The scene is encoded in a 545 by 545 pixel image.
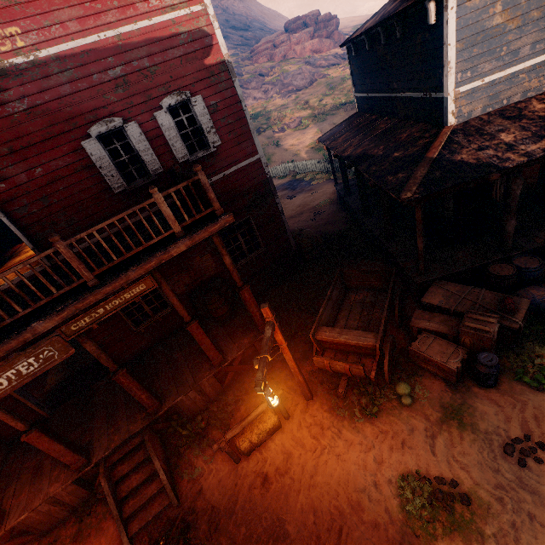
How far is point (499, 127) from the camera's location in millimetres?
6641

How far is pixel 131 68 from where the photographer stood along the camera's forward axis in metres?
6.96

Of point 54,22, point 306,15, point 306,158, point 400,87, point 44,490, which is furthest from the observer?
point 306,15

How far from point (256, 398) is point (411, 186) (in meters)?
6.78

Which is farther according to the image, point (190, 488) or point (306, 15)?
point (306, 15)

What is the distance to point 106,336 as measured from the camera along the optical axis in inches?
344

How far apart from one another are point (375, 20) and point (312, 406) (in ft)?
41.3

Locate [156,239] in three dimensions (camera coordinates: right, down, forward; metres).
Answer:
(-2.40, -0.68, 5.62)

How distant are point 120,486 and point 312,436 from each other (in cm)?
475

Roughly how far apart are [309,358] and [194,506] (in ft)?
14.5

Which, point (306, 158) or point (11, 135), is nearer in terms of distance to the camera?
point (11, 135)

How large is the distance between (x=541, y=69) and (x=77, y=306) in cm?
1192

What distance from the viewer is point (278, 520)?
5.39 m

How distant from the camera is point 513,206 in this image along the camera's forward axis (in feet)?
22.0

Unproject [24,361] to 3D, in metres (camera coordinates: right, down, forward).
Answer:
(-4.54, 1.63, 4.99)

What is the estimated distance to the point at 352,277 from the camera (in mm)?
8375

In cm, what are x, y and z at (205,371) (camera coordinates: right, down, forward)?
(-192, 285, 783)

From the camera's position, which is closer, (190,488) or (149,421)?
(190,488)

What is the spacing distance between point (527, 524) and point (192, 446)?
6751 millimetres

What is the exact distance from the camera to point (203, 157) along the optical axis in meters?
8.52

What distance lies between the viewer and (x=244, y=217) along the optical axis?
9891 mm

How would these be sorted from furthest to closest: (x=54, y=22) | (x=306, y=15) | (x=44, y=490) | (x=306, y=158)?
1. (x=306, y=15)
2. (x=306, y=158)
3. (x=44, y=490)
4. (x=54, y=22)

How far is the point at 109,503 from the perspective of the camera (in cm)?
616
